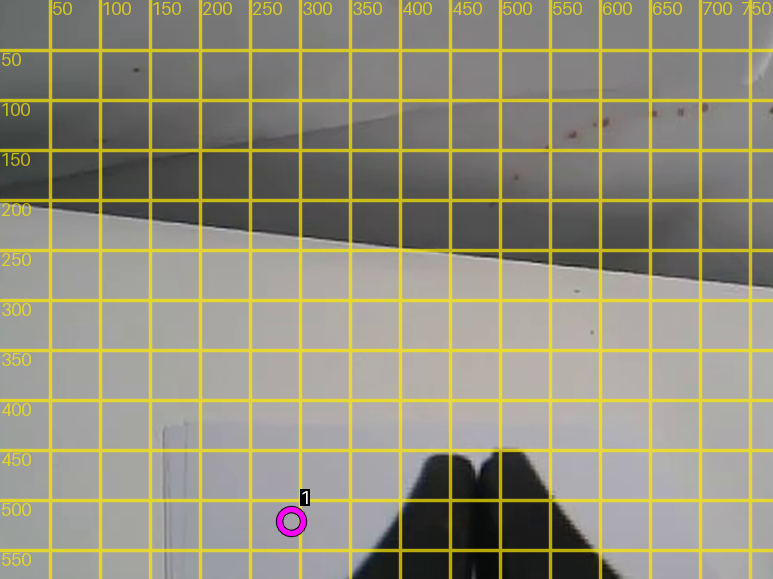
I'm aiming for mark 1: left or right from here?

left

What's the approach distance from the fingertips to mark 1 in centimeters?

30.0

